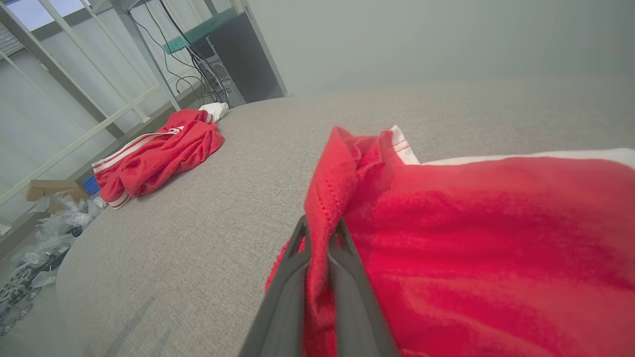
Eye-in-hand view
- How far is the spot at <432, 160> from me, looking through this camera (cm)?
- about 19.4 cm
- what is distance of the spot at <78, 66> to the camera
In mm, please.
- about 1661 mm
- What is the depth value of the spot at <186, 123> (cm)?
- about 40.2 cm
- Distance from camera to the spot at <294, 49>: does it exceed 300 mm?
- yes
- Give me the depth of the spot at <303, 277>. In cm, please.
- about 7.4 cm
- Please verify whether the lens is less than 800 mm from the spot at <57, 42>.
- no
